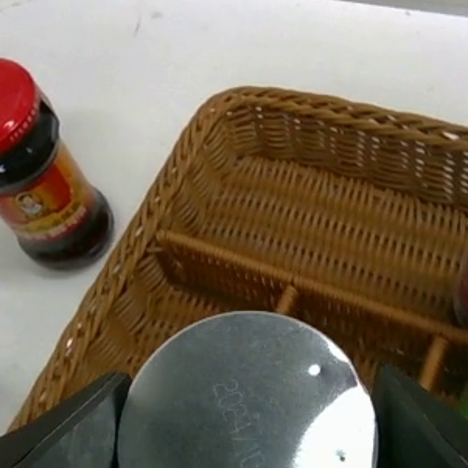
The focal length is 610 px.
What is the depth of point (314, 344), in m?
0.134
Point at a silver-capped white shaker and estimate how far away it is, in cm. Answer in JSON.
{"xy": [246, 462], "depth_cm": 12.3}
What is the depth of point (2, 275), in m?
0.430
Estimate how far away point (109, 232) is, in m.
0.421
